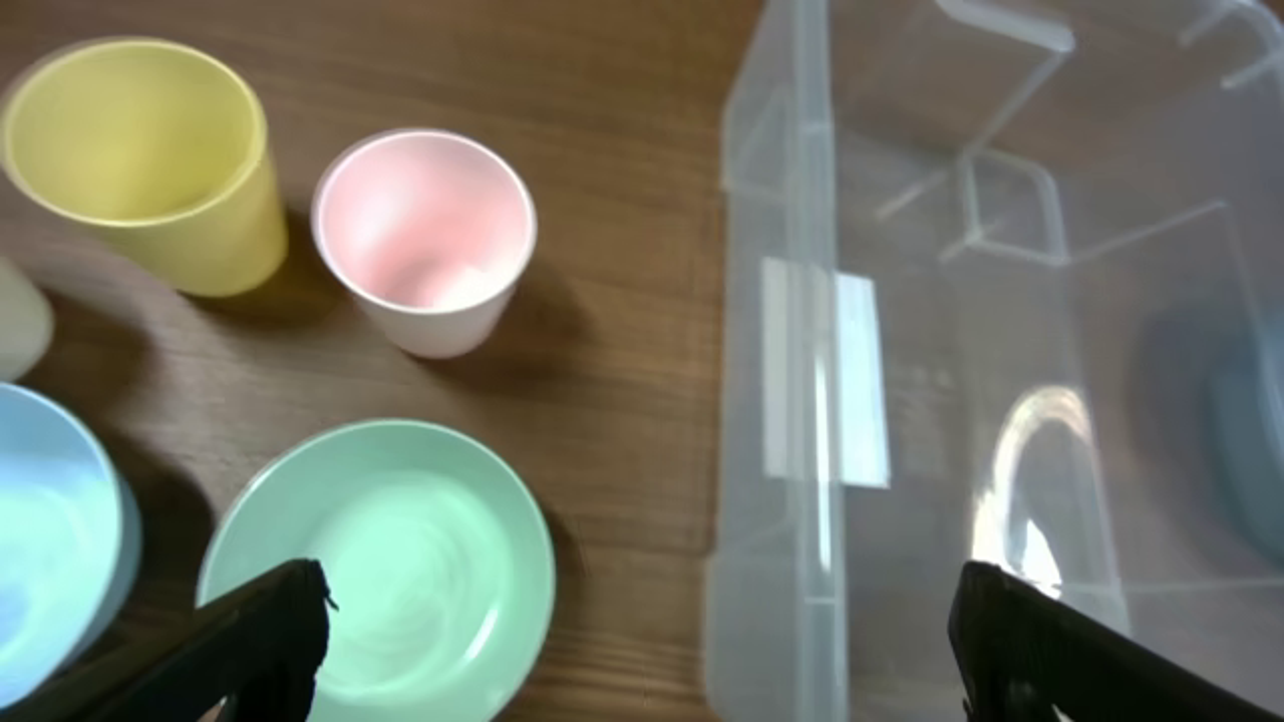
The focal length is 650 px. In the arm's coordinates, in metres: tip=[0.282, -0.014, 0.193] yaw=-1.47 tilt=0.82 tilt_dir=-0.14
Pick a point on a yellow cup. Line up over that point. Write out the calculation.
Yellow cup: at (135, 153)
Where the gripper would land: (530, 588)
Offset right in the image ≈ -0.170 m
Offset up in the image ≈ 0.164 m
Image right, in the arm's axes = (cos(yaw), sin(yaw)) = (cos(-1.47), sin(-1.47)) = (0.101, -0.995)
Image up, in the arm's axes = (-sin(yaw), cos(yaw)) = (0.995, 0.101)
Move = offset right × image right + offset up × image up = -0.170 × (0.101, -0.995) + 0.164 × (0.995, 0.101) = (0.146, 0.186) m
Goal = tip + move = (0.282, -0.014) + (0.146, 0.186) = (0.428, 0.172) m
Length of the move = √(0.146² + 0.186²) = 0.236 m
Lined up to begin with (within 0.02 m)? 0.236 ≥ 0.02, so no
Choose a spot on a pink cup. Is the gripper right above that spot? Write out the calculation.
Pink cup: at (422, 207)
Where the gripper would land: (530, 588)
Offset right in the image ≈ -0.058 m
Offset up in the image ≈ 0.157 m
Image right, in the arm's axes = (cos(yaw), sin(yaw)) = (cos(-1.47), sin(-1.47)) = (0.101, -0.995)
Image up, in the arm's axes = (-sin(yaw), cos(yaw)) = (0.995, 0.101)
Move = offset right × image right + offset up × image up = -0.058 × (0.101, -0.995) + 0.157 × (0.995, 0.101) = (0.150, 0.074) m
Goal = tip + move = (0.282, -0.014) + (0.150, 0.074) = (0.432, 0.060) m
Length of the move = √(0.150² + 0.074²) = 0.167 m
Lined up (within 0.02 m)? 0.167 ≥ 0.02, so no
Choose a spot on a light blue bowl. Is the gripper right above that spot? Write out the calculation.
Light blue bowl: at (69, 510)
Where the gripper would land: (530, 588)
Offset right in the image ≈ -0.176 m
Offset up in the image ≈ 0.026 m
Image right, in the arm's axes = (cos(yaw), sin(yaw)) = (cos(-1.47), sin(-1.47)) = (0.101, -0.995)
Image up, in the arm's axes = (-sin(yaw), cos(yaw)) = (0.995, 0.101)
Move = offset right × image right + offset up × image up = -0.176 × (0.101, -0.995) + 0.026 × (0.995, 0.101) = (0.008, 0.178) m
Goal = tip + move = (0.282, -0.014) + (0.008, 0.178) = (0.290, 0.164) m
Length of the move = √(0.008² + 0.178²) = 0.178 m
Lined up (within 0.02 m)? 0.178 ≥ 0.02, so no
